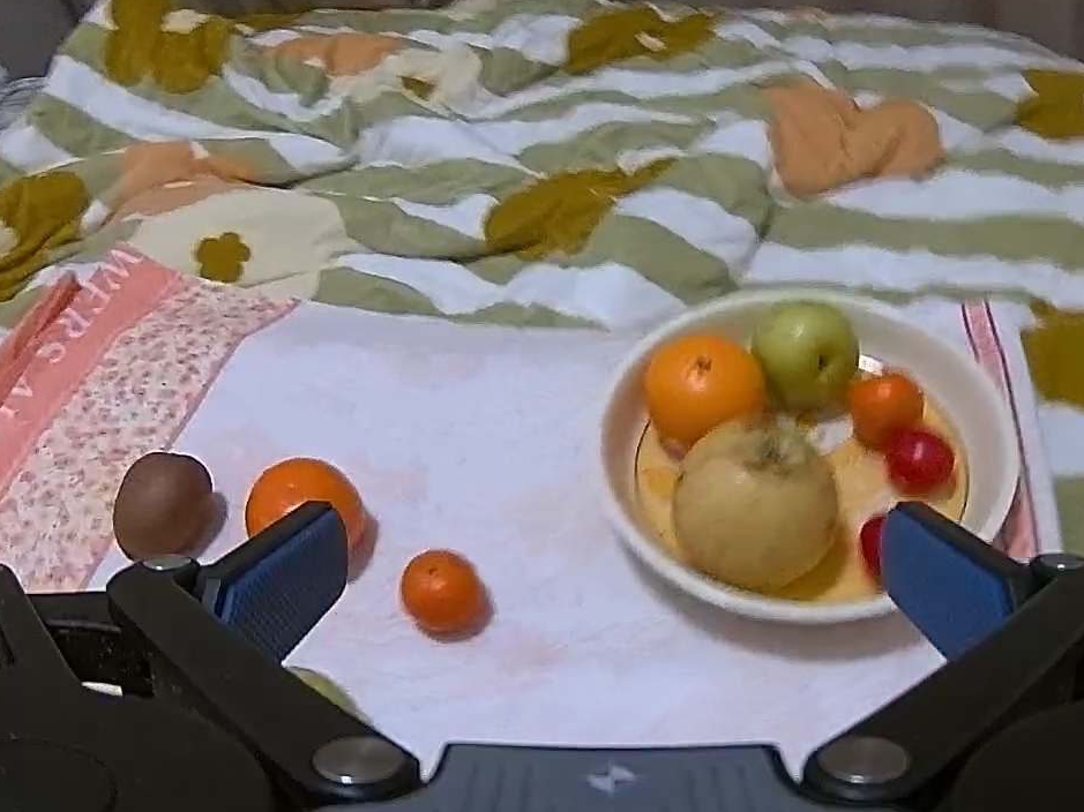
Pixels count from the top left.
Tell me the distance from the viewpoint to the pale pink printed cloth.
17.8 inches.
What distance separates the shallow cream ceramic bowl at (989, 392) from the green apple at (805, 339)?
3.8 inches.
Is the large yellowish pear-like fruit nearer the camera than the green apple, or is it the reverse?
The large yellowish pear-like fruit.
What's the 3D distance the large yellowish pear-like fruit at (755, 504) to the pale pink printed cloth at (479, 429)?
7.0 inches.
